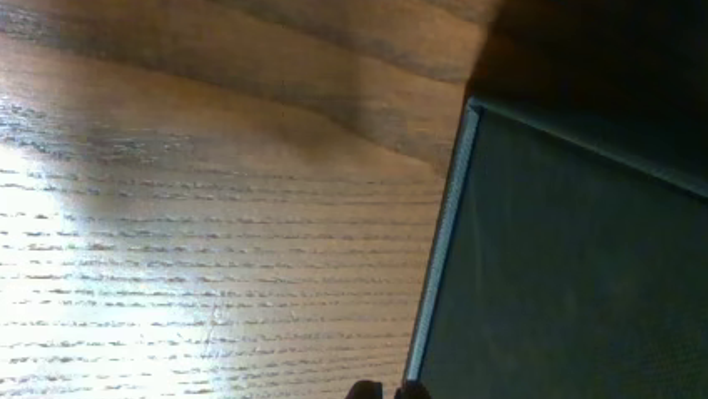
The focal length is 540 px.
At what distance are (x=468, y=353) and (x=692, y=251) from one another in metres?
0.07

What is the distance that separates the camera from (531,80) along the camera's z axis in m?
0.14

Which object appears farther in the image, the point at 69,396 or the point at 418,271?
the point at 418,271

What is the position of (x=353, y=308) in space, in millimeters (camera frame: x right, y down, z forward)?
(0, 29, 143)

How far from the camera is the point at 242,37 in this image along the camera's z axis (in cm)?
10.8

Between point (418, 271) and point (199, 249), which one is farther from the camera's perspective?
point (418, 271)

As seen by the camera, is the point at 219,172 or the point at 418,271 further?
the point at 418,271

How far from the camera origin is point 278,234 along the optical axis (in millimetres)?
127

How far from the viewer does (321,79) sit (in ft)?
0.38

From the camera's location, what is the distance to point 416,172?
13.4cm

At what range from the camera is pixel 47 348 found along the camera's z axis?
11.8cm

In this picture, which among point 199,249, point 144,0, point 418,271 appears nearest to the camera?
point 144,0

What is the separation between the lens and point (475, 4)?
122mm

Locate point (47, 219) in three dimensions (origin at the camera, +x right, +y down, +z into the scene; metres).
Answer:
(-0.059, 0.004, 0.108)

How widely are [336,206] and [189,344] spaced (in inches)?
1.89

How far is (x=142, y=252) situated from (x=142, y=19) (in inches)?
1.87

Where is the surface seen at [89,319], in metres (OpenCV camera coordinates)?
(-0.057, 0.026, 0.119)

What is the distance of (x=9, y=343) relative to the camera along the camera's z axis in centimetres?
11.5

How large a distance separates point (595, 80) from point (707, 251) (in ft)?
0.26

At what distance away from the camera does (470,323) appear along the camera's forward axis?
0.13 metres

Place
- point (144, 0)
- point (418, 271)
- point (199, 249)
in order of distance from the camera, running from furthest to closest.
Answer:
point (418, 271), point (199, 249), point (144, 0)

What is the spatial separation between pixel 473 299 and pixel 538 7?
0.07 meters
